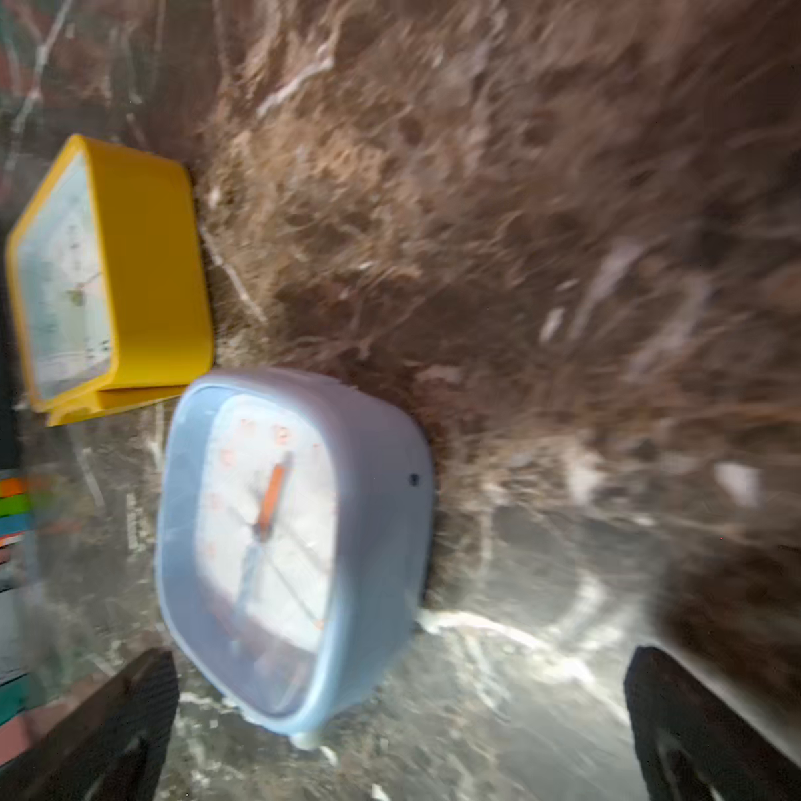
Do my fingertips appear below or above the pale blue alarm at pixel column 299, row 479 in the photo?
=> below
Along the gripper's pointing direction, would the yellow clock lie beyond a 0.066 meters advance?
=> yes
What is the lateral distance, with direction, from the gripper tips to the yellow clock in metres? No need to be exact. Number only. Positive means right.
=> -0.12
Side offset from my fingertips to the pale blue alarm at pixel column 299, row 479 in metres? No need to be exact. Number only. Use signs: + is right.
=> -0.03
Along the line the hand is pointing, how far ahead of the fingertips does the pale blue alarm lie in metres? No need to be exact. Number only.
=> 0.05
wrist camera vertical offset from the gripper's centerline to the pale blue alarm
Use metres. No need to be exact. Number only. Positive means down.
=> -0.01
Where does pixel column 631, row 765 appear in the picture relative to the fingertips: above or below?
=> below
